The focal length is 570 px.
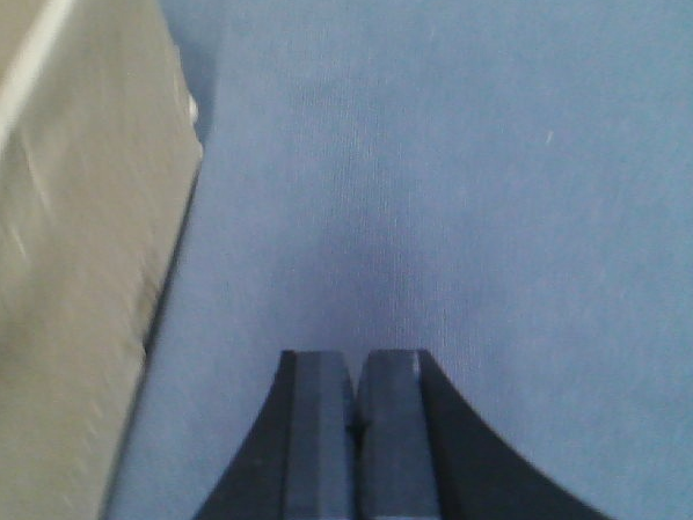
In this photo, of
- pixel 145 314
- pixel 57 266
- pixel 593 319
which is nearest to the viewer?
pixel 57 266

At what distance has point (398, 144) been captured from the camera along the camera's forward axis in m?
0.410

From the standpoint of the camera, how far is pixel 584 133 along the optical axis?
415 millimetres

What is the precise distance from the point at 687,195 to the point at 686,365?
0.399ft

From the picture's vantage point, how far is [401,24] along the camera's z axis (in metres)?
0.456

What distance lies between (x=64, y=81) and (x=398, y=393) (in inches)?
6.99

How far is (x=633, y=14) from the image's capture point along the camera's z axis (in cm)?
46.1

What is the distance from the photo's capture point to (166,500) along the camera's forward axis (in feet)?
1.041

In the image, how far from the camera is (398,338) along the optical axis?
1.155 ft

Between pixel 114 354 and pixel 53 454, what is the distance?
58 mm

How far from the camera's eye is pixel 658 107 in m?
0.424

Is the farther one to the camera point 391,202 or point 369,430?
point 391,202

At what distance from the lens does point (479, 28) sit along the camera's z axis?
0.455 metres

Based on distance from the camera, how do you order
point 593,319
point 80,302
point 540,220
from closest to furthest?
point 80,302, point 593,319, point 540,220

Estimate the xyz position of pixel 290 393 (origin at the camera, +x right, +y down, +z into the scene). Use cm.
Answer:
(-0.9, 2.3, 9.8)

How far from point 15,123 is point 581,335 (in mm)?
316

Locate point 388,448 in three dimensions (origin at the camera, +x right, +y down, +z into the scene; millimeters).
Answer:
(6, 27, 85)

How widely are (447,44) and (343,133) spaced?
0.390 ft

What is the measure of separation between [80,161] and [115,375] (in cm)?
12.1

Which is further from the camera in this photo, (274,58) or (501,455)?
(274,58)

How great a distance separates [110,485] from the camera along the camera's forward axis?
32.0 cm

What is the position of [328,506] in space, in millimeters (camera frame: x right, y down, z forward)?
(-2, 31, 74)

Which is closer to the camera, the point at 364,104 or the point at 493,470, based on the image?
the point at 493,470
